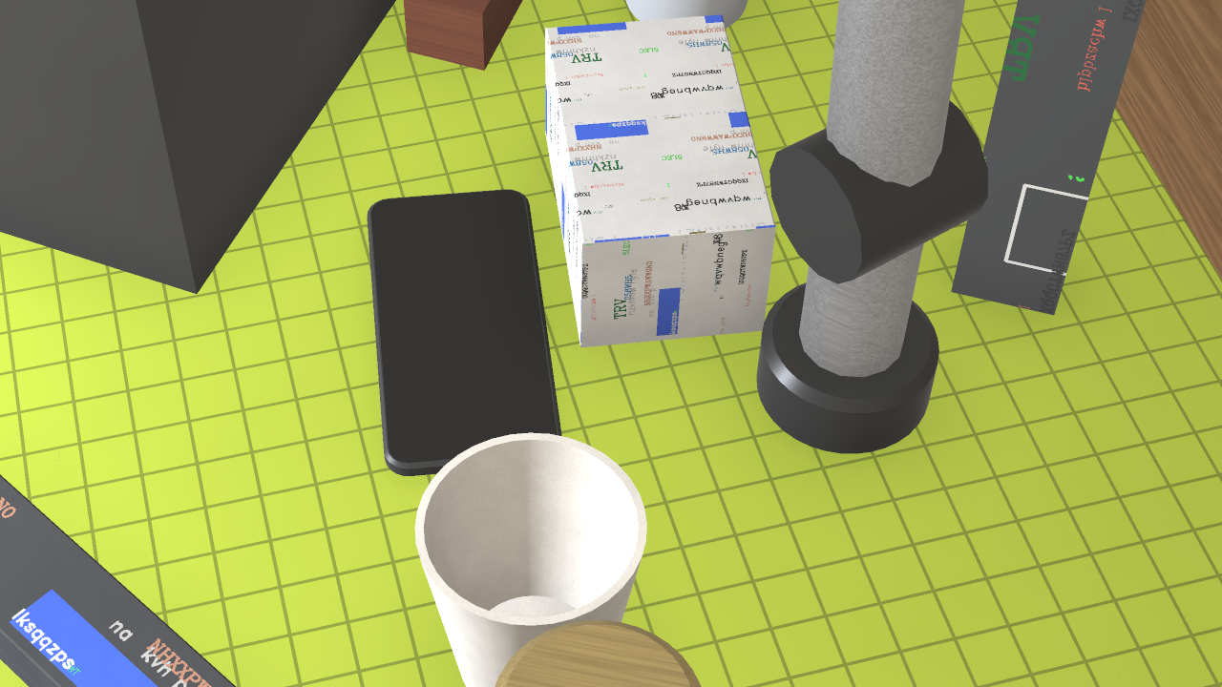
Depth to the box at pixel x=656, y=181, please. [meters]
around 0.834 meters
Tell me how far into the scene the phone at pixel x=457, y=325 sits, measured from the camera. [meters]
around 0.859 meters
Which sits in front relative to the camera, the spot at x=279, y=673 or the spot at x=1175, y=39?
the spot at x=279, y=673
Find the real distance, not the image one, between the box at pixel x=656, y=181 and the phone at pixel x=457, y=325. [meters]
around 0.105 meters
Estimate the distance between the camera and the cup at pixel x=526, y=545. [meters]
around 0.761 meters
